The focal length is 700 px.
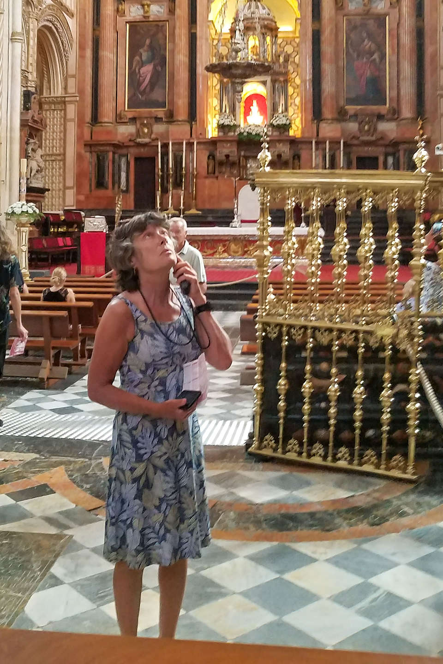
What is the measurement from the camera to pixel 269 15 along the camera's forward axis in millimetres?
17969

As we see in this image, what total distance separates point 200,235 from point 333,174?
987 centimetres

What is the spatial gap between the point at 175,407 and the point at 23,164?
1097 centimetres

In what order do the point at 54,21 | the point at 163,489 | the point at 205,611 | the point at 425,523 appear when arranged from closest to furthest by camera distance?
the point at 163,489 → the point at 205,611 → the point at 425,523 → the point at 54,21

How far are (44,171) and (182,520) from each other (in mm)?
17905

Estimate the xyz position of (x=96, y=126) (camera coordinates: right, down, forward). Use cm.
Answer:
(-340, -558, 1908)

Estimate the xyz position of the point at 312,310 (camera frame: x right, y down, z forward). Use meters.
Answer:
(0.58, -0.14, 4.49)

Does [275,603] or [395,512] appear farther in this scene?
[395,512]

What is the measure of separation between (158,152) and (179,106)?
1.59m

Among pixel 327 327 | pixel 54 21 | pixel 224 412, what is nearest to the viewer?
pixel 327 327

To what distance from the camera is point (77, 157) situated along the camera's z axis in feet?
62.3

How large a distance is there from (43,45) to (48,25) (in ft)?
2.57

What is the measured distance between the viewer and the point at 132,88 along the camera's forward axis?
62.6 ft

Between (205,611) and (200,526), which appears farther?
(205,611)

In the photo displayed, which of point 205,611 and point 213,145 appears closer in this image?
point 205,611

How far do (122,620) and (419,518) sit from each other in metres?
1.98

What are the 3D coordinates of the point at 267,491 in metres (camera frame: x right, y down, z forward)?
(0.27, 0.92, 4.04)

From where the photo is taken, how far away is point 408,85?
711 inches

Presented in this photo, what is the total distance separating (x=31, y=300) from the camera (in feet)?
26.2

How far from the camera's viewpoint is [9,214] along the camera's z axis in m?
10.8

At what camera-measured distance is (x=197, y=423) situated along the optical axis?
2.25m

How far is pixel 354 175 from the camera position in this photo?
4.37 meters

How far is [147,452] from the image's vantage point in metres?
2.10
